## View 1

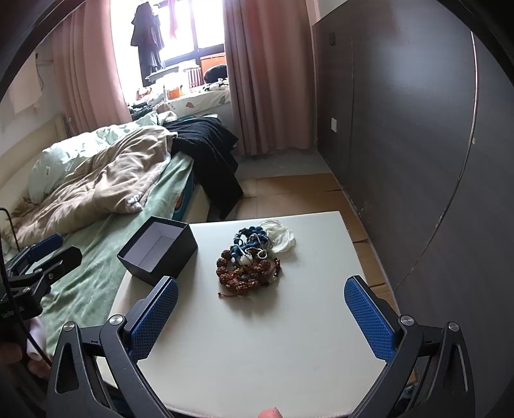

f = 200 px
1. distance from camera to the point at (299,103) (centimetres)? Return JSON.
{"value_cm": 132.8}
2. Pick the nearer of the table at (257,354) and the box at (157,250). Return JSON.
{"value": "table"}
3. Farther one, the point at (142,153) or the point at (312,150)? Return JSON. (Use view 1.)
{"value": "point at (312,150)"}
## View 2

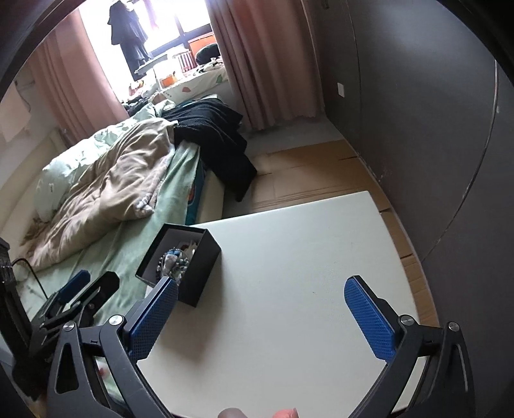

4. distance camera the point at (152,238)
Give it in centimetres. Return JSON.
{"value_cm": 41.0}
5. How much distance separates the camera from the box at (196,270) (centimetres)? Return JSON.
{"value_cm": 27.8}
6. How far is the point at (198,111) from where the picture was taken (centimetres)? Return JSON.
{"value_cm": 91.3}
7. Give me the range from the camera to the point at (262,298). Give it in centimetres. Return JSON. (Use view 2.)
{"value_cm": 26.6}
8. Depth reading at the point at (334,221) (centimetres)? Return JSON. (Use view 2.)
{"value_cm": 31.2}
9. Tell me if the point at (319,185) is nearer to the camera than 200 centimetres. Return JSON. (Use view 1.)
{"value": true}
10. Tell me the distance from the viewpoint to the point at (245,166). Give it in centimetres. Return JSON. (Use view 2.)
{"value_cm": 106.3}
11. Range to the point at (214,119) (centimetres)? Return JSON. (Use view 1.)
{"value_cm": 117.0}
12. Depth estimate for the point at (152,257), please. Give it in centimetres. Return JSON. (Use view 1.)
{"value_cm": 34.9}
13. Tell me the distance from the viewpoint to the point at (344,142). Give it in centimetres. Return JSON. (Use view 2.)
{"value_cm": 118.9}
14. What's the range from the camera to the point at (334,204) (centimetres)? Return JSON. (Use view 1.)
{"value_cm": 109.3}
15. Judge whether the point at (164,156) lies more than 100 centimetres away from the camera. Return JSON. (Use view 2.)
{"value": false}
